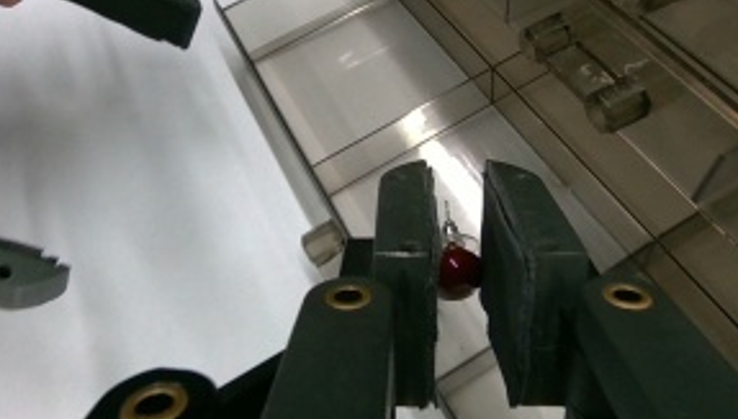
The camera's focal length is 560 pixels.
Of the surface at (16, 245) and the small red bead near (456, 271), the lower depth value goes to the small red bead near (456, 271).
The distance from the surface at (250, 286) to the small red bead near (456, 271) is 0.093 metres.
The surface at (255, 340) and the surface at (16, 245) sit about 0.064 metres from each other.
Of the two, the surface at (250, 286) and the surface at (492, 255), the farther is the surface at (250, 286).
